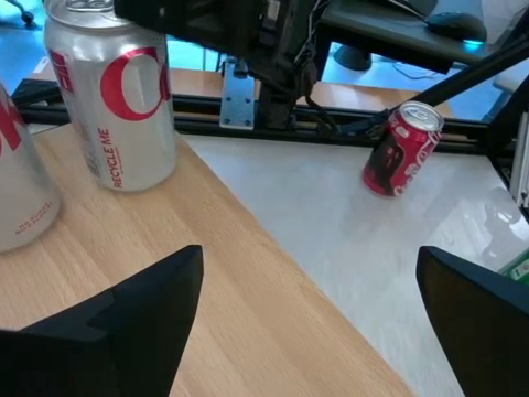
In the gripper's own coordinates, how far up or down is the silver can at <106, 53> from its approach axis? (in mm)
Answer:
You'd move 65 mm up.
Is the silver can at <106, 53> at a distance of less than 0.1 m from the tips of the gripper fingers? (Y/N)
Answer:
N.
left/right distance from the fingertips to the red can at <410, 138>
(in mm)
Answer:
Probably 158 mm to the right.
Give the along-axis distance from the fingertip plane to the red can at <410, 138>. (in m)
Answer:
0.321 m.
